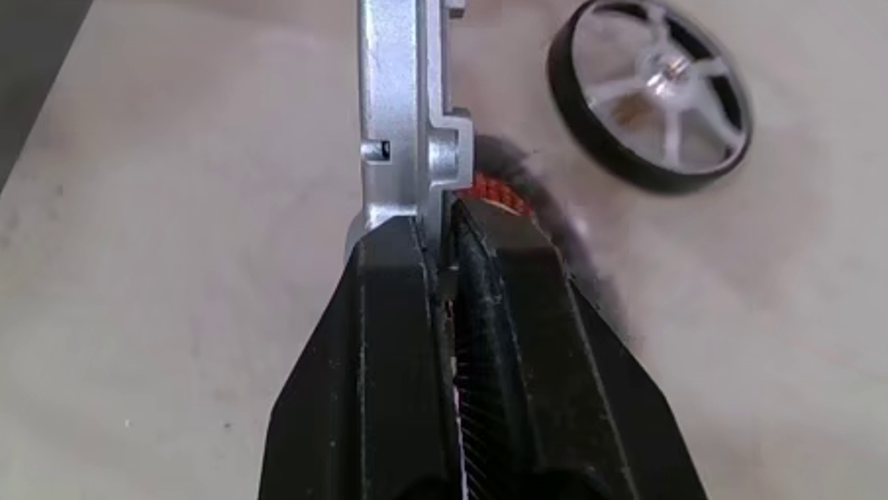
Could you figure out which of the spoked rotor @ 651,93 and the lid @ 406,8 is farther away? the spoked rotor
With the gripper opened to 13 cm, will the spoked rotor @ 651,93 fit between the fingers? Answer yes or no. yes
